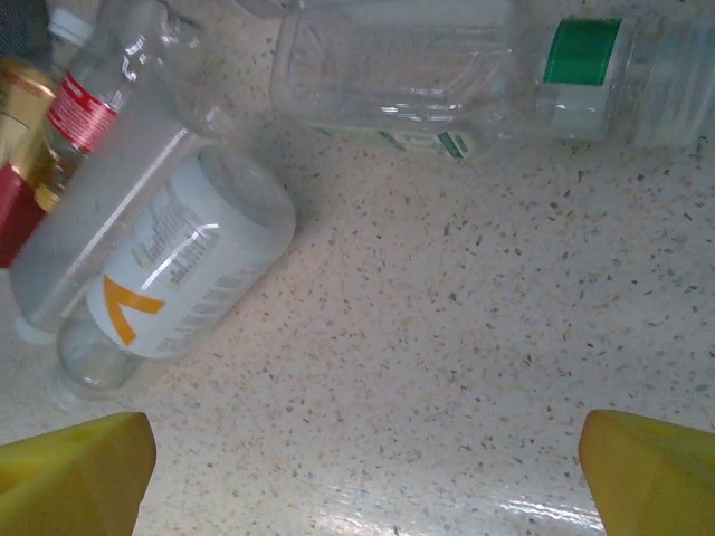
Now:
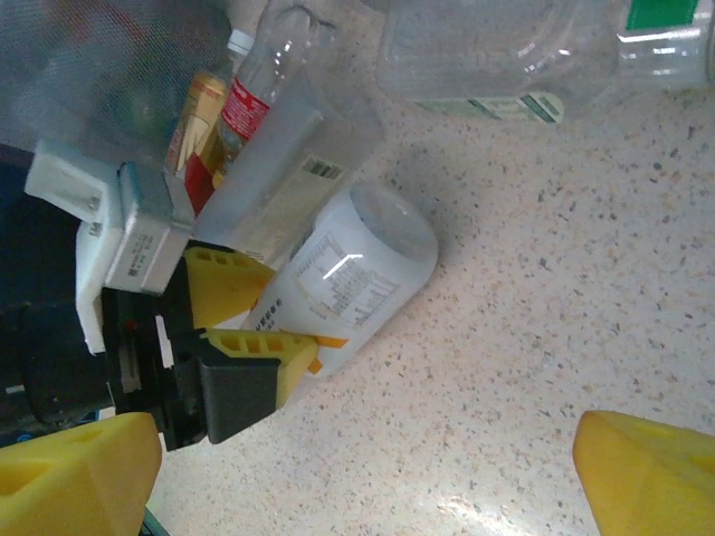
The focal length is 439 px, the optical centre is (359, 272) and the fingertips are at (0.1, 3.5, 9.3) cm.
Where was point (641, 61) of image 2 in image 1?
[553, 111]
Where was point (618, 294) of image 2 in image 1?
[527, 326]
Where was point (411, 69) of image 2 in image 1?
[312, 91]
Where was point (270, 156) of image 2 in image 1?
[125, 175]
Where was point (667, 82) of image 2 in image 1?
[571, 131]
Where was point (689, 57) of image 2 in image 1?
[596, 113]
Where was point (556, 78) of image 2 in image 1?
[476, 120]
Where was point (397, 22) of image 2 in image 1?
[293, 37]
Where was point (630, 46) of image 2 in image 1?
[545, 97]
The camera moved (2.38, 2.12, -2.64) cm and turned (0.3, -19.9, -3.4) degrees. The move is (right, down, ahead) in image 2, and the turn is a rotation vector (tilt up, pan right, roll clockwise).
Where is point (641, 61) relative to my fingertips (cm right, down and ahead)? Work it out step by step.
Same point in image 1: (553, 111)
Lens distortion: small
Without the rotation = (553, 111) rotated by (-0.3, 19.9, 3.4) degrees = (792, 91)
Shift in x = 792 - 641 = 151 px
Pixels from centre = 792 - 359 = 433 px
Depth = (focal length · move right - pixels from centre · move ahead) / shift = (439 · 2.38 - 433 · (-2.64)) / 151 = (1044.82 - (-1143.12)) / 151 = 2187.94 / 151 = 14.5 cm
Right of the camera ≈ 9.5 cm
Down from the camera ≈ -7.0 cm
From the fingertips = (right, down, depth) - fingertips = (9.5, -7.0, 14.5) - (0.1, 3.5, 9.3) = (9.4, -10.5, 5.2) cm
Would closing now pinch that exact spot? no
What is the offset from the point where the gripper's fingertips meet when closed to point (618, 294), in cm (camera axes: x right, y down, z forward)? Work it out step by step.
Same point in image 1: (527, 326)
Lens distortion: small
Without the rotation = (527, 326) rotated by (-0.3, 19.9, 3.4) degrees = (734, 359)
Shift in x = 734 - 618 = 116 px
Pixels from centre = 734 - 359 = 375 px
Depth = (focal length · move right - pixels from centre · move ahead) / shift = (439 · 2.38 - 375 · (-2.64)) / 116 = (1044.82 - (-990)) / 116 = 2034.82 / 116 = 17.5 cm
Right of the camera ≈ 10.5 cm
Down from the camera ≈ 0.9 cm
From the fingertips = (right, down, depth) - fingertips = (10.5, 0.9, 17.5) - (0.1, 3.5, 9.3) = (10.4, -2.6, 8.2) cm
Would closing now pinch that exact spot? no
